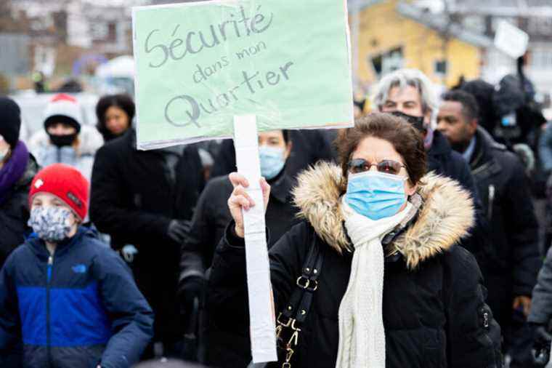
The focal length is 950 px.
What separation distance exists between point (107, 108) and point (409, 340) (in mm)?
5534

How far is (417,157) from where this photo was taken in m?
3.54

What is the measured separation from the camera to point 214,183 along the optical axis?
17.0ft

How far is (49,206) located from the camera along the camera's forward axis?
15.3ft

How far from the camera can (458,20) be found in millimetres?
42375

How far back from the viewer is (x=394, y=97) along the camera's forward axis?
5.69 meters

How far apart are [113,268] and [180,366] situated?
3060mm

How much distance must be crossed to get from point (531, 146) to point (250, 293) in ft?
23.5

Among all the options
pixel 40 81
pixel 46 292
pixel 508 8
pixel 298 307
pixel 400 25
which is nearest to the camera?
pixel 298 307

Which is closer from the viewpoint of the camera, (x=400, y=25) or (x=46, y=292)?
(x=46, y=292)

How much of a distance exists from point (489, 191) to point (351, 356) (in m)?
3.33

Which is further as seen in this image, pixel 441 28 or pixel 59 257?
pixel 441 28

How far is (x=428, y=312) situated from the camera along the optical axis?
325 cm

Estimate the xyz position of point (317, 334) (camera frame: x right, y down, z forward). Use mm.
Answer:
(144, 518, 3273)

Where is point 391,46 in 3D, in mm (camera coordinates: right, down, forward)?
(6637, -7885, 54562)

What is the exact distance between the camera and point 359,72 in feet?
185

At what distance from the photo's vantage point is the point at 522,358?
7051 mm

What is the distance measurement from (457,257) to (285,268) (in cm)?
61

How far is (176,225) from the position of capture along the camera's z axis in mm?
6402

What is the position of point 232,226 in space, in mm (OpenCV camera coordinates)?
(-150, 145, 3246)

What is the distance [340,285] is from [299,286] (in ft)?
0.48

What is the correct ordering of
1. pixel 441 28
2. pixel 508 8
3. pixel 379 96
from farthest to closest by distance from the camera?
1. pixel 508 8
2. pixel 441 28
3. pixel 379 96
